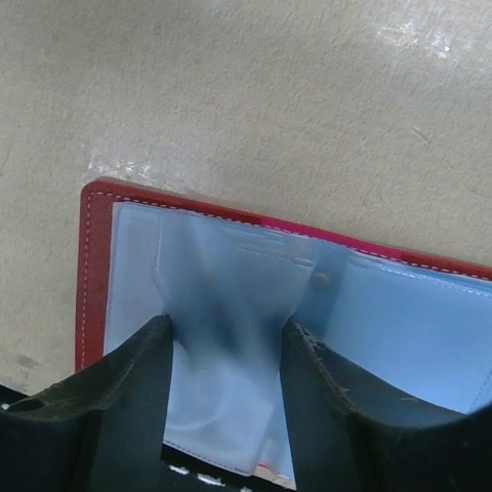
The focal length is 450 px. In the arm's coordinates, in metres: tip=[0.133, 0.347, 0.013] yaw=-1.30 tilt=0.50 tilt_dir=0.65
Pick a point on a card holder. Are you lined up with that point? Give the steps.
Card holder: pixel (451, 333)
Spot straight below the gripper: (229, 323)
Error right in the picture ≈ 0.072 m
Error up in the picture ≈ 0.003 m
Picture right, in the arm's axes = (cos(yaw), sin(yaw)) = (cos(-1.30), sin(-1.30)) = (0.267, -0.964)
Picture up, in the arm's axes = (-sin(yaw), cos(yaw)) = (0.964, 0.267)
Move = error right * picture right + error up * picture up = 0.072 * (0.267, -0.964) + 0.003 * (0.964, 0.267) = (0.022, -0.069) m
New position = tip + move = (0.133, 0.347) + (0.022, -0.069) = (0.155, 0.278) m
Distance to move = sqrt(0.022^2 + (-0.069)^2) = 0.072 m
Lined up (within 0.02 m)? 0.072 >= 0.02, so no
